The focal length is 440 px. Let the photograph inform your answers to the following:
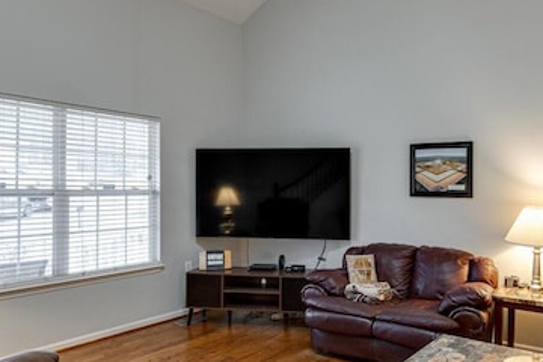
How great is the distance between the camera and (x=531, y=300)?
292 cm

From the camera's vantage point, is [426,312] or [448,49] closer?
[426,312]

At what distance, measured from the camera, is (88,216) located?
14.6 feet

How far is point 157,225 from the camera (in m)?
4.89

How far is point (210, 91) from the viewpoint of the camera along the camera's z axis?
533cm

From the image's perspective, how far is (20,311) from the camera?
3.94 metres

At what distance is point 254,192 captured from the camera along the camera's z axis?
15.9 feet

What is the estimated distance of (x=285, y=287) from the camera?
4.46 m

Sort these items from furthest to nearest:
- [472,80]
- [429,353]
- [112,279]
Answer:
[112,279] > [472,80] > [429,353]

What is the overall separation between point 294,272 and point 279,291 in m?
0.25

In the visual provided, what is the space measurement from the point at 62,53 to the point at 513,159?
399 centimetres

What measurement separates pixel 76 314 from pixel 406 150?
3.35m

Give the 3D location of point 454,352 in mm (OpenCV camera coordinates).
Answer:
(1016, 951, 2290)

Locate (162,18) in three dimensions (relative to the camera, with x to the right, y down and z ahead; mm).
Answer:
(-1073, -1672, 4911)

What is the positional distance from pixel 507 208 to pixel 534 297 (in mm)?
893

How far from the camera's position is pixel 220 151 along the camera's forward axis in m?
4.97

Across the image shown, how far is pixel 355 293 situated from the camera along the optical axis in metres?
3.70

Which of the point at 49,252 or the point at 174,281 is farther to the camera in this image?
the point at 174,281

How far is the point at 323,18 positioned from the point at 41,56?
268 cm

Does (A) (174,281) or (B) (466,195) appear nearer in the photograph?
(B) (466,195)

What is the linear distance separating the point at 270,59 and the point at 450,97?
2.29 metres

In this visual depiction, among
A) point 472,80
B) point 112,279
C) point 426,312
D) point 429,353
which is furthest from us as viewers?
point 112,279

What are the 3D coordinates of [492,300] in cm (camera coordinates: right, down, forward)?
(171, 93, 315)
